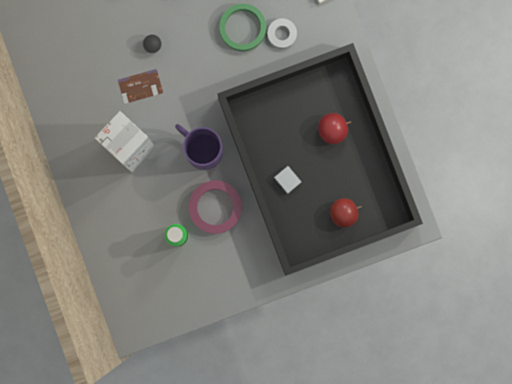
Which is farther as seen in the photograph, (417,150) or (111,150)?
(417,150)

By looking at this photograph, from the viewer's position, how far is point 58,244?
89.62 inches

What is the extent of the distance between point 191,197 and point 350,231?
34.0 centimetres

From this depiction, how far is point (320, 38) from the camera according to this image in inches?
101.95

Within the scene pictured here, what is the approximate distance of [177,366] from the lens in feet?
10.764

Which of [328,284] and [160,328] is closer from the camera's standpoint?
[160,328]

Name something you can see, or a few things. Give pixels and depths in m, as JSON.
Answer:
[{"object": "card", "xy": [140, 86], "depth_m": 2.579}, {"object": "box", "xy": [126, 142], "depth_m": 2.364}]

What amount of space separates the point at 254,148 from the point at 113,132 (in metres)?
0.343

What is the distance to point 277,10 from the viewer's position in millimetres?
2593

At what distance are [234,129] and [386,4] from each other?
3.335 ft

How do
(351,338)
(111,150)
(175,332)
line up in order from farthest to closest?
1. (351,338)
2. (175,332)
3. (111,150)

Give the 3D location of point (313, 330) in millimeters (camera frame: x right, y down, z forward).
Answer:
(155, 375, 3290)

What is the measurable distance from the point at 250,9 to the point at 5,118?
628 millimetres

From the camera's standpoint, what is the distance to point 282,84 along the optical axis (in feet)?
8.463

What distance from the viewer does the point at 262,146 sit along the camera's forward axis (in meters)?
2.571

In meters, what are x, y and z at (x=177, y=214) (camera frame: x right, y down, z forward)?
(-0.166, 0.046, 2.563)

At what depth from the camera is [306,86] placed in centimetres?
258.0

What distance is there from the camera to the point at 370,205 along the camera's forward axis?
8.413 feet
